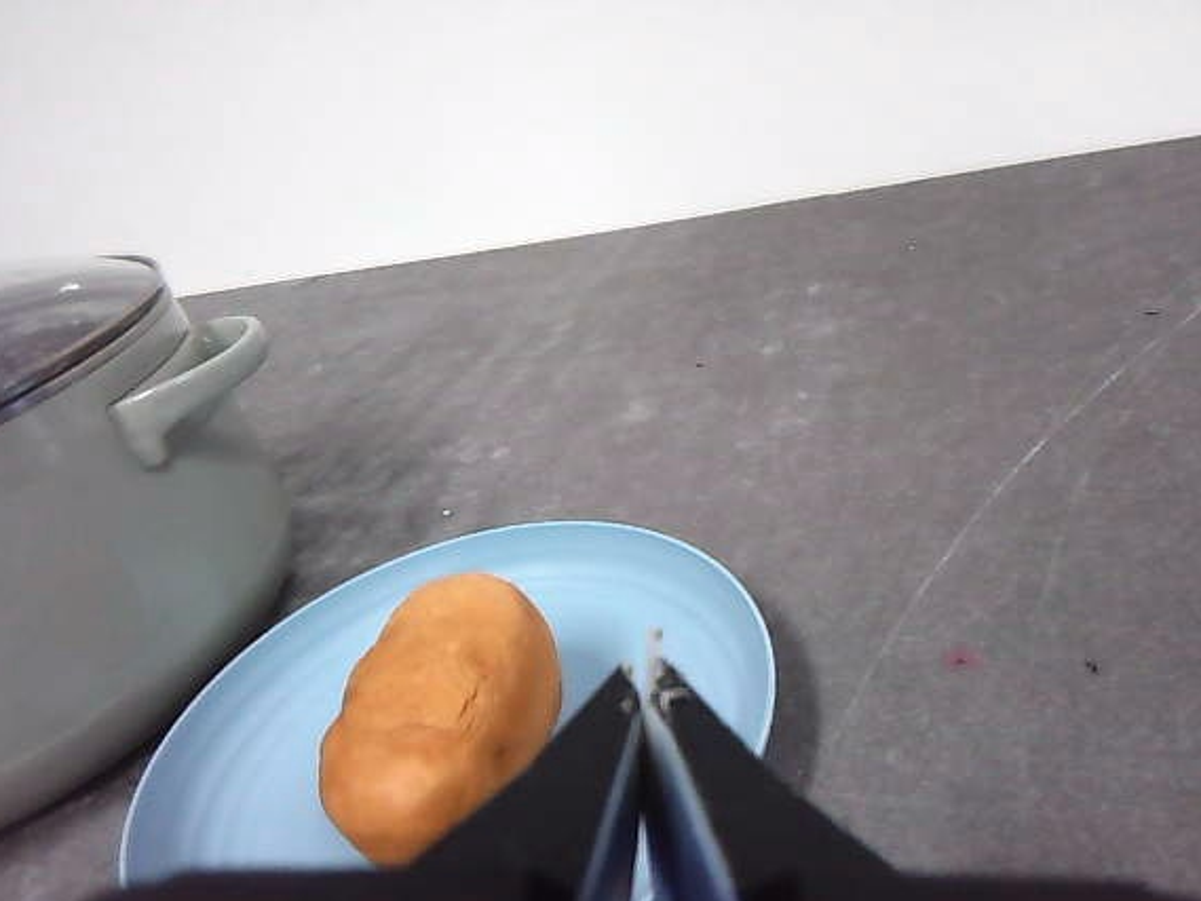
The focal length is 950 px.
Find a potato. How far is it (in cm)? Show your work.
Position in the image: (452, 697)
Opposite edges: (331, 818), (537, 612)
Size in the image = √((537 − 331)² + (818 − 612)²) = 291 px
Actual size ≈ 8.0 cm
Depth = focal length × actual size ÷ size in the image = 950 × 8.0 ÷ 291 = 26.1 cm
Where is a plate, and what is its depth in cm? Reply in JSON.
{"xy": [229, 792], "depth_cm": 30.9}
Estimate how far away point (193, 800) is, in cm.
30.1
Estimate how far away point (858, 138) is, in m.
0.71
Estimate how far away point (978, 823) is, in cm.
24.9
